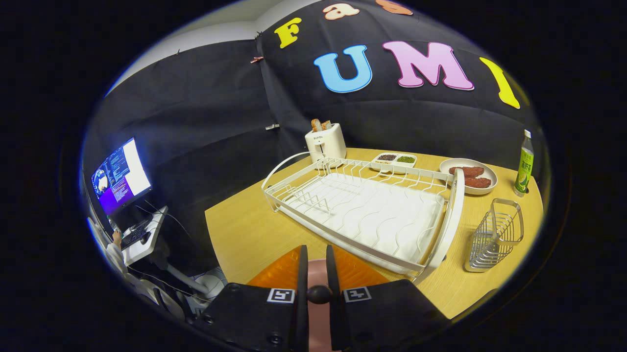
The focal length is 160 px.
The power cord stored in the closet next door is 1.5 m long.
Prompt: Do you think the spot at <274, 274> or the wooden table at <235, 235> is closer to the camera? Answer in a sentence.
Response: Comparing the spot at <274, 274> with the wooden table at <235, 235>, the nearer to the camera is the spot at <274, 274>.

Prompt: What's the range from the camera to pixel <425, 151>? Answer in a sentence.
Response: From where the picture was taken, pixel <425, 151> is about 59.4cm away.

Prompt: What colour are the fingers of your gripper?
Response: Orange

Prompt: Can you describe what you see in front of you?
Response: I see a wooden table with a white wire dish rack, a white toaster, a plate of reddish-brown food, a wire basket and a green bottle, with black curtains and colourful letters behind it and a lit screen to the left.

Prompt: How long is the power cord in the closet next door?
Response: 1.5 m

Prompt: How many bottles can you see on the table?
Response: One

